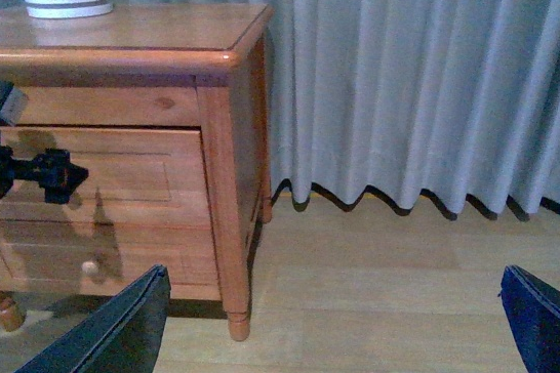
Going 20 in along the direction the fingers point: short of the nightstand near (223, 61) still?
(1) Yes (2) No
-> (2)
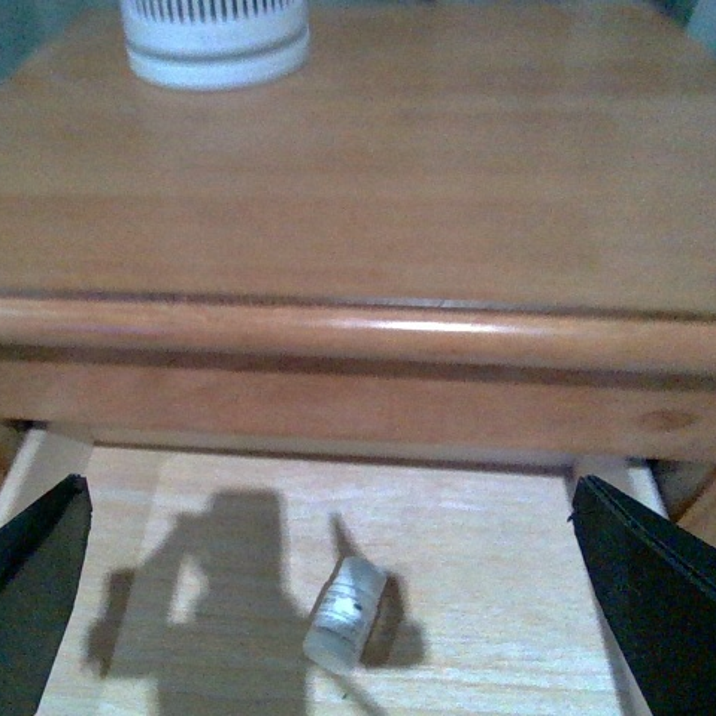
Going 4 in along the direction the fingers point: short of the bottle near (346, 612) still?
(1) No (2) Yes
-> (2)
